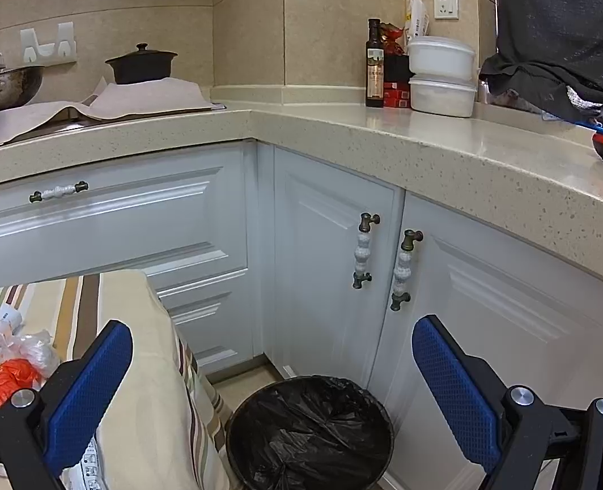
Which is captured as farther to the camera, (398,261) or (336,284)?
(336,284)

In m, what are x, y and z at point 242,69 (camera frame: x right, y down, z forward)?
(-0.170, -0.526, 0.936)

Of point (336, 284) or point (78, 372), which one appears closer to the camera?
point (78, 372)

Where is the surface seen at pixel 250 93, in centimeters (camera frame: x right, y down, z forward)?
(-13.6, -41.6, 88.5)

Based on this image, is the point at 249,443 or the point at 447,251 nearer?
the point at 447,251

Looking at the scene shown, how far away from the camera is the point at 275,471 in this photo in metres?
0.533

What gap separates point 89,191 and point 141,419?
46.6 centimetres

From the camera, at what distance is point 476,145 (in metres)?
0.363

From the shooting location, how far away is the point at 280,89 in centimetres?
77.5

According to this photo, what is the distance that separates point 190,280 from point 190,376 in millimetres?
386

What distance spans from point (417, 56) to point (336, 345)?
0.691 meters

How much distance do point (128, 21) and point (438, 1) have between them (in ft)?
3.241

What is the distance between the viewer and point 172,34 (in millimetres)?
978

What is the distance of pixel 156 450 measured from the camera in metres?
0.244

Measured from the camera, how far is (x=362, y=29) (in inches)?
32.52

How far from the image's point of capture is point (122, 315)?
0.409 meters

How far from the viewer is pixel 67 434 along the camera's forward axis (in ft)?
0.202
